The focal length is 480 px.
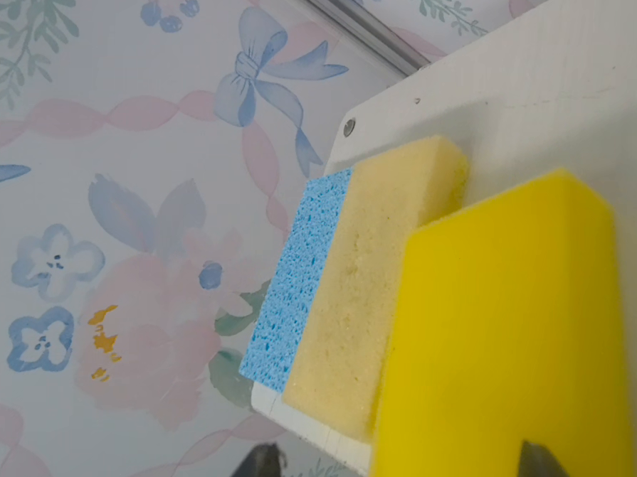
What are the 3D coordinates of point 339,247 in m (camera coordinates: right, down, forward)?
(0.011, 0.004, 0.233)

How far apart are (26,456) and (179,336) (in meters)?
0.167

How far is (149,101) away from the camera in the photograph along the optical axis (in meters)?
0.564

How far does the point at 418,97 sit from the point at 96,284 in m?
0.422

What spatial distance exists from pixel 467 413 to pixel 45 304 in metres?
0.513

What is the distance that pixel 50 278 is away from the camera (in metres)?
0.538

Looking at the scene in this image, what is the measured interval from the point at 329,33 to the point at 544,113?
0.523 m

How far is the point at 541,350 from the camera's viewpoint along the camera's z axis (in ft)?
0.368

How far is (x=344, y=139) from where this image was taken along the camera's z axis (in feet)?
1.116

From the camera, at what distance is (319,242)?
274mm

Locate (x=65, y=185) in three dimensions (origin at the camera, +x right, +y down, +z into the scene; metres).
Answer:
(-0.252, -0.055, 0.537)

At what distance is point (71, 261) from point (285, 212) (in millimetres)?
234

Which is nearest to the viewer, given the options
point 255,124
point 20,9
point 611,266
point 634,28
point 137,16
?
point 611,266

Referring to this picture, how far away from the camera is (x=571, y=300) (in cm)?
10.9

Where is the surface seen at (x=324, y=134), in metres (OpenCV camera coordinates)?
(0.010, -0.134, 0.653)

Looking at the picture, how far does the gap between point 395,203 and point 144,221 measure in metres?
0.427

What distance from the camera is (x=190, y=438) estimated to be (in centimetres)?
61.0

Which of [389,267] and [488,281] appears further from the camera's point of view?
[389,267]

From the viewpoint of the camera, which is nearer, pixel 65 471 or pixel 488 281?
pixel 488 281

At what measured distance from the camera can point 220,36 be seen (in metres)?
0.590

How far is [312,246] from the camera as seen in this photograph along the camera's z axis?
0.921ft

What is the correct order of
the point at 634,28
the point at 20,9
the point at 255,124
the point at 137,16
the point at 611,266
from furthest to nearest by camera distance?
the point at 255,124
the point at 137,16
the point at 20,9
the point at 634,28
the point at 611,266
